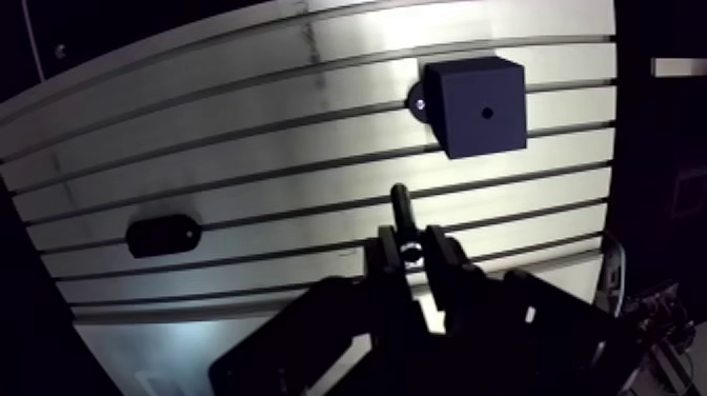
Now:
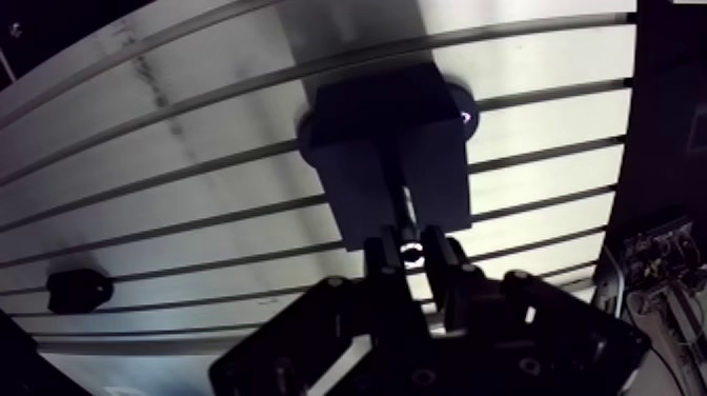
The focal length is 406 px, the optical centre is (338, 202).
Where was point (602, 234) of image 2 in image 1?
[604, 205]
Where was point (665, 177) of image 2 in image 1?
[650, 241]
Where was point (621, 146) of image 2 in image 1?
[612, 130]
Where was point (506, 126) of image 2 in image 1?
[535, 107]
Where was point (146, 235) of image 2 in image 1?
[258, 178]
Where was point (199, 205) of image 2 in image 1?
[318, 149]
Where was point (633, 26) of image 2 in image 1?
[614, 45]
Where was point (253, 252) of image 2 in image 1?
[350, 197]
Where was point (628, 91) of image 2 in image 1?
[614, 88]
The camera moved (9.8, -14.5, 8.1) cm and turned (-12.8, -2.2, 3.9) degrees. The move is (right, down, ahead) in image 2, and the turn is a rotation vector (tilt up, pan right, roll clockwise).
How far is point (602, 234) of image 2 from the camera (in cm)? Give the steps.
Match in image 1: (604, 205)
Lens distortion: too large to triangulate
Estimated depth ≈ 32.7 cm
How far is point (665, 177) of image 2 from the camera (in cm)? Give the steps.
Match in image 1: (650, 241)
Lens distortion: too large to triangulate
Estimated depth ≈ 143.1 cm
